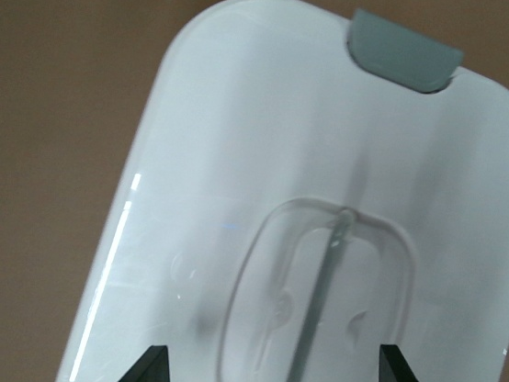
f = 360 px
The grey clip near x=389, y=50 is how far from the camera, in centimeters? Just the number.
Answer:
22.3
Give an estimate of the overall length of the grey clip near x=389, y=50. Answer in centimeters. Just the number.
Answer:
7.1
